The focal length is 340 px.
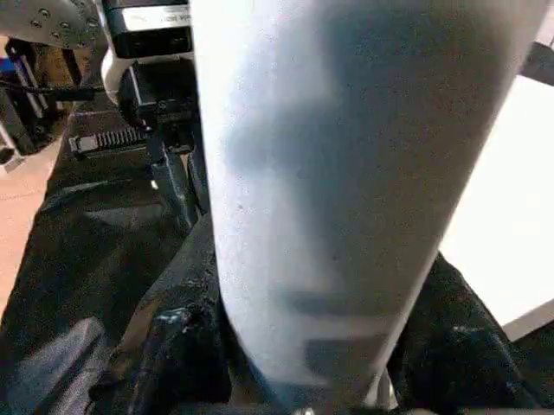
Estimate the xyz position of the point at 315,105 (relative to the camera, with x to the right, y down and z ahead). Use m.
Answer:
(0.005, -0.013, 0.042)

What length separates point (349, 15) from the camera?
37 mm

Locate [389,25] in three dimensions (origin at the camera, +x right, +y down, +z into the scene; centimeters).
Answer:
(1.2, -2.0, 3.7)

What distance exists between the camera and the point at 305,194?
4.8 cm

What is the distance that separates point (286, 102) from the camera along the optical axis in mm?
42

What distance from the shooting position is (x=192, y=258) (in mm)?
74

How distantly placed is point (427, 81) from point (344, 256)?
0.027 metres

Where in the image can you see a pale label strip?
(157, 18)

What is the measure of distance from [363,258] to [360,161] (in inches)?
0.65

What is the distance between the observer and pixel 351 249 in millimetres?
52

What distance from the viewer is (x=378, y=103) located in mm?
41

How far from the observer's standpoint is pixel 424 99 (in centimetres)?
4.1

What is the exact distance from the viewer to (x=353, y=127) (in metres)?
0.042

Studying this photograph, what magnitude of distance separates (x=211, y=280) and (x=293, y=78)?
0.145ft

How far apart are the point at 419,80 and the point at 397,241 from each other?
0.94 inches
